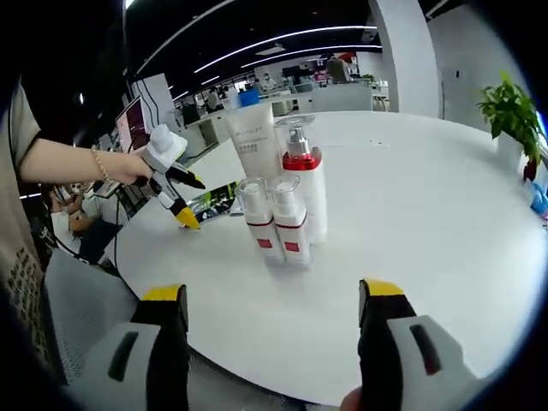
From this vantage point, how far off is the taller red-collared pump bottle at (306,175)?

176mm

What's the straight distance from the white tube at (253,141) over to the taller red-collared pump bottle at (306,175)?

70mm

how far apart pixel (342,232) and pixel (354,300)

107mm

